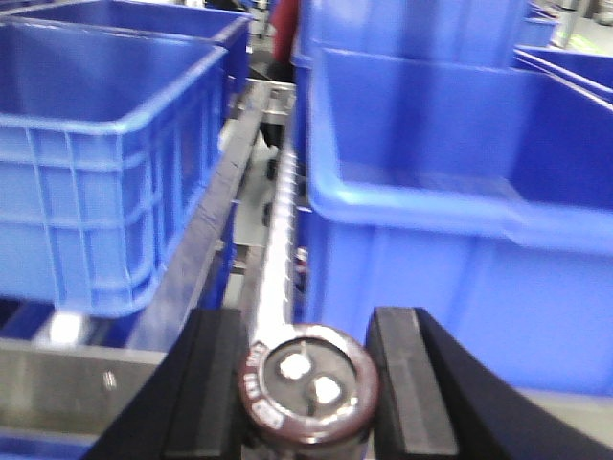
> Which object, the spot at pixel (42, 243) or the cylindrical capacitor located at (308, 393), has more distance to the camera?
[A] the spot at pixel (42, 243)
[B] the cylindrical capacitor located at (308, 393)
[A]
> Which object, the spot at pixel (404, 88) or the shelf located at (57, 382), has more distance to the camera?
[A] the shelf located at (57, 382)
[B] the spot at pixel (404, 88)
[B]
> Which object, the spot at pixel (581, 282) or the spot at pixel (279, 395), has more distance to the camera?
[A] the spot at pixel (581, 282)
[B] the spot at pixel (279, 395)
[A]
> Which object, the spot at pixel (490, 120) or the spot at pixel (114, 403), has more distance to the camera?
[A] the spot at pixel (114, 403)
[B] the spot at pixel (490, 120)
[B]
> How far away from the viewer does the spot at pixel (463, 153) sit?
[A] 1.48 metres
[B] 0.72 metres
[B]
